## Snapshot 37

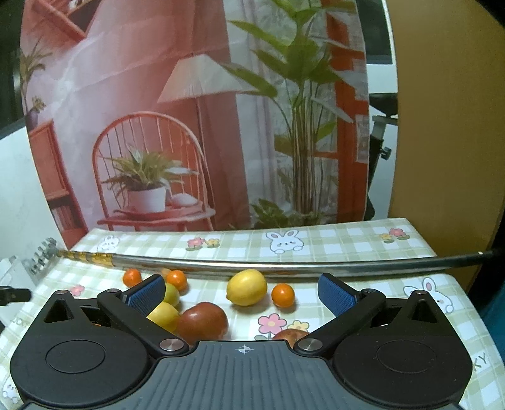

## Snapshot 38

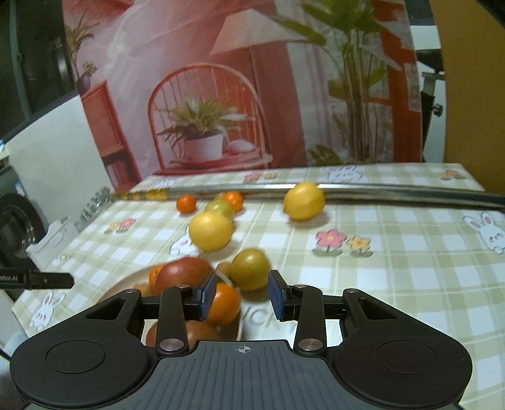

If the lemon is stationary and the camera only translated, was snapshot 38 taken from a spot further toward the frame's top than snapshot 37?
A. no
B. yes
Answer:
A. no
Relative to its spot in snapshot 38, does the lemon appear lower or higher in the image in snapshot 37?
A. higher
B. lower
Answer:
B. lower
